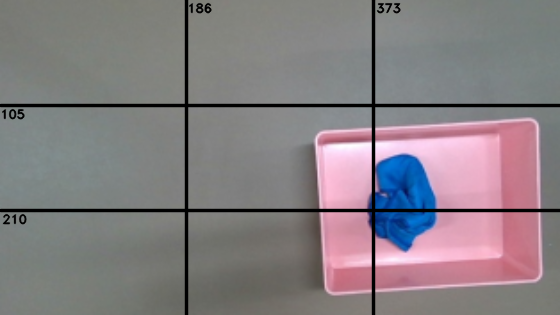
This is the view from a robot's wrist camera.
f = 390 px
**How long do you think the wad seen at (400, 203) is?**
About 15.7 cm.

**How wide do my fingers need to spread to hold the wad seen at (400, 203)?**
About 10.9 cm.

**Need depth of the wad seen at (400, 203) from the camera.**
About 61.4 cm.

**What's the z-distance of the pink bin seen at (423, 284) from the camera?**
About 57.6 cm.

